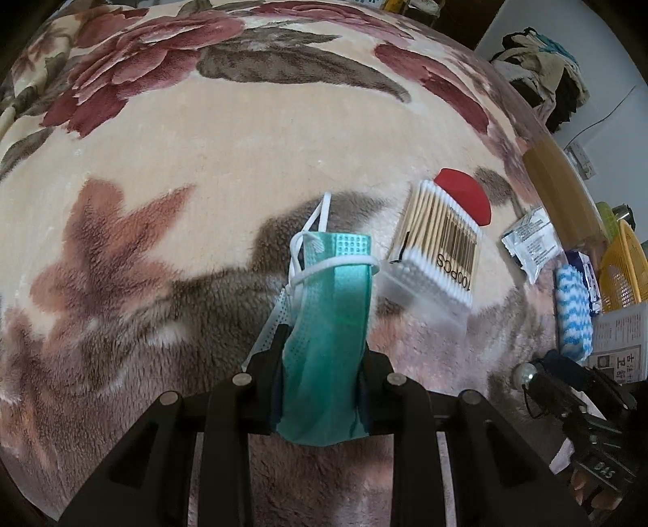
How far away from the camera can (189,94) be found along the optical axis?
0.667 feet

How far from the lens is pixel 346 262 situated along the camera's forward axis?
0.086 metres

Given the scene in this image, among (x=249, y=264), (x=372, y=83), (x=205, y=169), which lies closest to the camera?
(x=249, y=264)

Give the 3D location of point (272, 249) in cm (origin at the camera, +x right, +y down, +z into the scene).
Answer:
(-2.8, -1.2, 13.6)

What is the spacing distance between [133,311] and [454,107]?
1.272ft

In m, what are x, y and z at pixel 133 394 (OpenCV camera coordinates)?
(-0.107, 0.070, 0.097)

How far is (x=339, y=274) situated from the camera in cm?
8.6

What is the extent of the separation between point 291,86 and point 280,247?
0.202m

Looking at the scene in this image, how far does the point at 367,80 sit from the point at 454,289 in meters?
0.250

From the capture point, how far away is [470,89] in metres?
0.297

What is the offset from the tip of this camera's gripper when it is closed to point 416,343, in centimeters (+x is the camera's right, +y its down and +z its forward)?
(5.8, 1.1, 1.2)

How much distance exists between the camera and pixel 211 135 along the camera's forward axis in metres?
0.177

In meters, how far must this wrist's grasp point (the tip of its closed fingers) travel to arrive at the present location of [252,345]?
0.037

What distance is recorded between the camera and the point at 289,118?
191mm

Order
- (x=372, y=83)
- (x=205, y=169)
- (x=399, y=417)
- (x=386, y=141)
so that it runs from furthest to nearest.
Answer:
1. (x=372, y=83)
2. (x=386, y=141)
3. (x=205, y=169)
4. (x=399, y=417)

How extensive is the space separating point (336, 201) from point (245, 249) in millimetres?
63

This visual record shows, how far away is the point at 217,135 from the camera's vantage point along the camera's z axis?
0.584 feet

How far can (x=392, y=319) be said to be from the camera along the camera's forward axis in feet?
0.465

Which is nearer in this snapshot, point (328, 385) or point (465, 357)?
point (328, 385)

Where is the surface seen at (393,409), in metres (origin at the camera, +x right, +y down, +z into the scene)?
(0.022, 0.044, 0.068)

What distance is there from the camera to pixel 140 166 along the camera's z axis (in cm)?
15.6

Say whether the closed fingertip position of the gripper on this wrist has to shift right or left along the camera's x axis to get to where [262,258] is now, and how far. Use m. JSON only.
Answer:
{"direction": "left", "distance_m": 0.033}

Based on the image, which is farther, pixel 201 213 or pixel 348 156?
pixel 348 156

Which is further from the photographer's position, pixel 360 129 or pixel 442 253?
pixel 360 129

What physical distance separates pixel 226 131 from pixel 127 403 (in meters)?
0.216

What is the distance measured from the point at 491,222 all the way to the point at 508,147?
0.200 meters

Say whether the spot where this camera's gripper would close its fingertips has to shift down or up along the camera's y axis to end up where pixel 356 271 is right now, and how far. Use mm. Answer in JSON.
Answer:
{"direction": "up", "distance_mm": 34}
